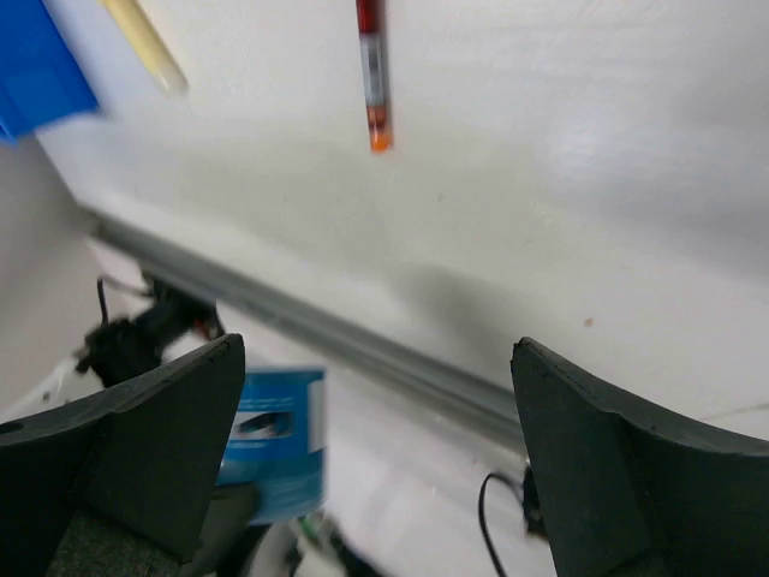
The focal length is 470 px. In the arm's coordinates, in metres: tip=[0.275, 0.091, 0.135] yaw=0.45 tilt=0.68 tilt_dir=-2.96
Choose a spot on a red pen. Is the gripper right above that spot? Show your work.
Red pen: pixel (375, 84)
Going straight down, the gripper lands at: (540, 195)
Offset right in the image ≈ -0.090 m
Offset up in the image ≈ 0.036 m
Image right, in the arm's axes = (cos(yaw), sin(yaw)) = (cos(0.45), sin(0.45)) = (0.900, 0.435)
Image up, in the arm's axes = (-sin(yaw), cos(yaw)) = (-0.435, 0.900)
Move = offset right * image right + offset up * image up = -0.090 * (0.900, 0.435) + 0.036 * (-0.435, 0.900) = (-0.097, -0.007) m
New position = tip + move = (0.275, 0.091) + (-0.097, -0.007) = (0.178, 0.084) m
Distance to move = sqrt((-0.097)^2 + (-0.007)^2) = 0.097 m
Lined up (within 0.02 m)? 0.097 >= 0.02, so no
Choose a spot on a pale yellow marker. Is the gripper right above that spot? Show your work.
Pale yellow marker: pixel (148, 45)
Going straight down, the gripper lands at: (540, 195)
Offset right in the image ≈ -0.302 m
Offset up in the image ≈ 0.026 m
Image right, in the arm's axes = (cos(yaw), sin(yaw)) = (cos(0.45), sin(0.45)) = (0.900, 0.435)
Image up, in the arm's axes = (-sin(yaw), cos(yaw)) = (-0.435, 0.900)
Move = offset right * image right + offset up * image up = -0.302 * (0.900, 0.435) + 0.026 * (-0.435, 0.900) = (-0.283, -0.108) m
New position = tip + move = (0.275, 0.091) + (-0.283, -0.108) = (-0.008, -0.017) m
Distance to move = sqrt((-0.283)^2 + (-0.108)^2) = 0.303 m
Lined up (within 0.02 m)? 0.303 >= 0.02, so no
